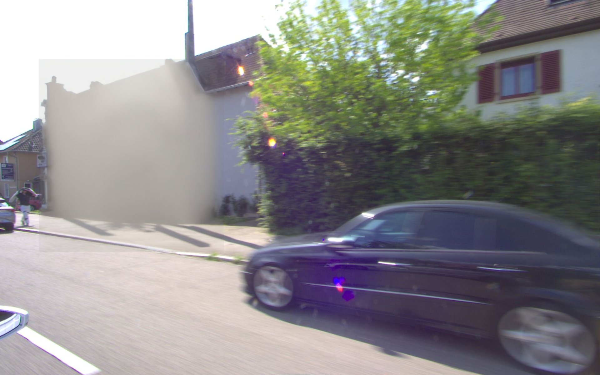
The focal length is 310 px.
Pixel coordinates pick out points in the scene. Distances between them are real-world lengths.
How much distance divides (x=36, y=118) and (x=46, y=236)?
3596 centimetres

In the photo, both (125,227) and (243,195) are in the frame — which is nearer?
(125,227)

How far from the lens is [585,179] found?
6.82 metres

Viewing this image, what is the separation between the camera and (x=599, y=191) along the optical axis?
6628mm

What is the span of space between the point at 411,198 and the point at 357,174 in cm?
190

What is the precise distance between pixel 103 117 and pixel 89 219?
9.63 m

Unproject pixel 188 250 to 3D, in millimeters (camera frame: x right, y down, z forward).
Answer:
(-3059, 1507, 8423)

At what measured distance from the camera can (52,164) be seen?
3439 cm

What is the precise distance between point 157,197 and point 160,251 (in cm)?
854

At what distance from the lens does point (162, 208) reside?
16062 millimetres

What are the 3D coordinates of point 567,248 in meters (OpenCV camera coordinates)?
(2.26, 0.45, 2.59)

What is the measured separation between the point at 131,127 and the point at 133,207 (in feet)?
26.3

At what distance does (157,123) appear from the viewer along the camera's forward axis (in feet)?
67.1

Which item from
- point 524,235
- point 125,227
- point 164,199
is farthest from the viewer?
point 164,199

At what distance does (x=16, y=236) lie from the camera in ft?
37.5

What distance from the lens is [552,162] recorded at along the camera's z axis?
6843mm

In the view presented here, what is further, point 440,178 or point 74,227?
point 74,227

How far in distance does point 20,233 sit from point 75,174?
1623 centimetres

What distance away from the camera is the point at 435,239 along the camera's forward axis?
10.1 feet

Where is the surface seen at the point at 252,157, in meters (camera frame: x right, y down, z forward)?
(-1.72, -1.24, 10.97)

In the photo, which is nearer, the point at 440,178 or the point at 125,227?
the point at 440,178

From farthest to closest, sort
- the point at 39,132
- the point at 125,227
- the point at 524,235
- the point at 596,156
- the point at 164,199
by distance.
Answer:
the point at 39,132 > the point at 164,199 > the point at 125,227 > the point at 596,156 > the point at 524,235

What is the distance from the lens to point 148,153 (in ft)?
70.0
